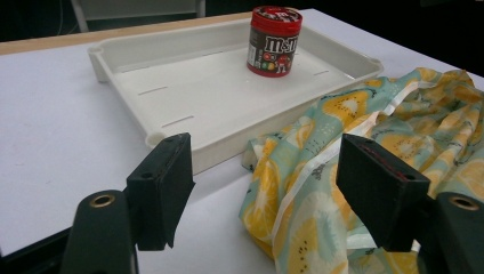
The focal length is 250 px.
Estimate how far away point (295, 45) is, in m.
0.325
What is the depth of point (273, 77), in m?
0.341
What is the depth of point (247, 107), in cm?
28.5
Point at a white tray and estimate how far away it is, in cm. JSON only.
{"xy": [182, 79], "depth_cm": 31.0}
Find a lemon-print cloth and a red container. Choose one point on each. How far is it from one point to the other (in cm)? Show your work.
Lemon-print cloth: at (416, 111), depth ≈ 27.9 cm
Red container: at (276, 22), depth ≈ 29.1 cm
Offset in the image plane ≈ 19.0 cm
Depth offset = 29.1 − 27.9 = 1.2 cm
Straight-line distance = √(offset in the image plane² + depth offset²) = √(19.0² + 1.2²) = 19.0 cm
